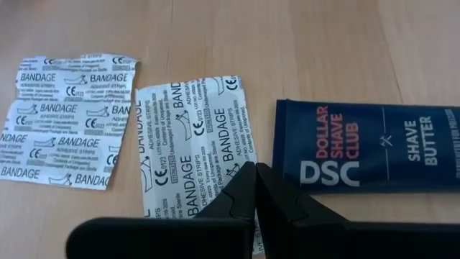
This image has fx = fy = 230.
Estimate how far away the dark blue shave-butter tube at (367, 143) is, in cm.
10.0
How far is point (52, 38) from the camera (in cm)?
16.9
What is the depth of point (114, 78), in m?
0.147
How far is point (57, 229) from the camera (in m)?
0.125
